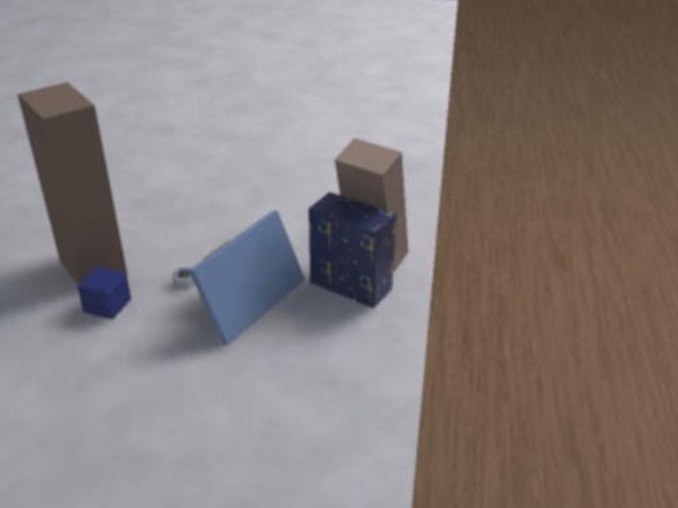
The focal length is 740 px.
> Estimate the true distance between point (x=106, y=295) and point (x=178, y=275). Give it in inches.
3.9
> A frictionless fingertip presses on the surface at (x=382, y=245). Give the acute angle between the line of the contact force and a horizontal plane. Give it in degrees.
0
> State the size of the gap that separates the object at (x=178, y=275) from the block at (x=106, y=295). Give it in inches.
2.0
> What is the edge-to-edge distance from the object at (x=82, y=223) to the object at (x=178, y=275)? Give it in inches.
2.3
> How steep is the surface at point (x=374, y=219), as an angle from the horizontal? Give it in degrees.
0
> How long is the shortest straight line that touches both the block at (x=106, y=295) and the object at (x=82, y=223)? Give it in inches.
0.5
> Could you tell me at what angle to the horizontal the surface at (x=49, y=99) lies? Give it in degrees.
0
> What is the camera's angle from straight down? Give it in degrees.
54
